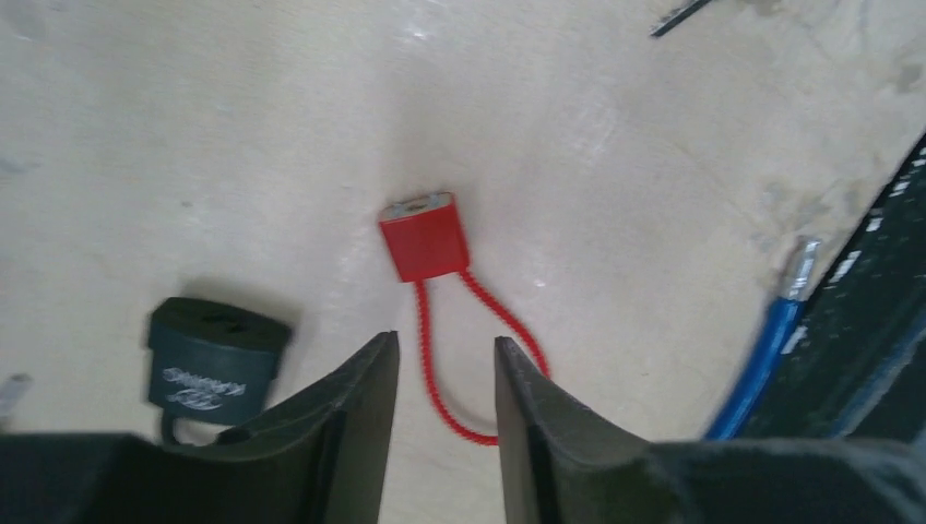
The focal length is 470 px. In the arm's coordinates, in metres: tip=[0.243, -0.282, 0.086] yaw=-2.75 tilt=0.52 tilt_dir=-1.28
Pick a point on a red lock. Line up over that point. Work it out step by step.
Red lock: pixel (419, 223)
Where the gripper would land: (442, 279)
Offset right in the image ≈ -0.009 m
Offset up in the image ≈ 0.025 m
Image right, in the arm's axes = (cos(yaw), sin(yaw)) = (cos(-2.75), sin(-2.75)) = (-0.924, -0.382)
Image up, in the arm's axes = (-sin(yaw), cos(yaw)) = (0.382, -0.924)
Move = offset right · image right + offset up · image up = -0.009 · (-0.924, -0.382) + 0.025 · (0.382, -0.924) = (0.018, -0.020) m
Target = tip + move = (0.243, -0.282) + (0.018, -0.020) = (0.261, -0.302) m
Distance to move = √(0.018² + (-0.020)²) = 0.027 m
Lined up before the move (within 0.02 m)? 0.027 ≥ 0.02, so no
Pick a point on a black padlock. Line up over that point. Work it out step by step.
Black padlock: pixel (216, 344)
Where the gripper would land: (442, 279)
Offset right in the image ≈ -0.095 m
Offset up in the image ≈ -0.025 m
Image right, in the arm's axes = (cos(yaw), sin(yaw)) = (cos(-2.75), sin(-2.75)) = (-0.924, -0.382)
Image up, in the arm's axes = (-sin(yaw), cos(yaw)) = (0.382, -0.924)
Move = offset right · image right + offset up · image up = -0.095 · (-0.924, -0.382) + (-0.025) · (0.382, -0.924) = (0.078, 0.059) m
Target = tip + move = (0.243, -0.282) + (0.078, 0.059) = (0.321, -0.223) m
Distance to move = √(0.078² + 0.059²) = 0.098 m
Lined up before the move (within 0.02 m)? 0.098 ≥ 0.02, so no
